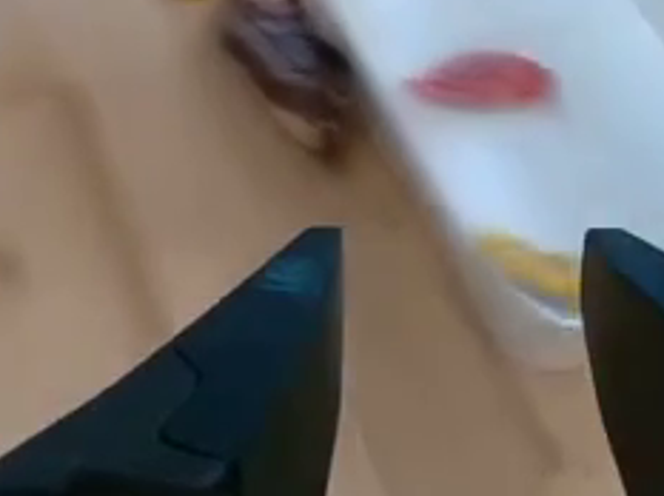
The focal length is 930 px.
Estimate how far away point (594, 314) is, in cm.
10.4
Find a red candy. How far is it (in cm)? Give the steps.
Pixel: (488, 81)
Endpoints: (411, 79), (554, 79)
Span in the image = 554 − 411 = 143 px
True span ≈ 5.6 cm
Depth = focal length × true span / span in the image = 930 × 5.6 / 143 = 36.4 cm
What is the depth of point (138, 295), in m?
0.33
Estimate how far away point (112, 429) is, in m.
0.06
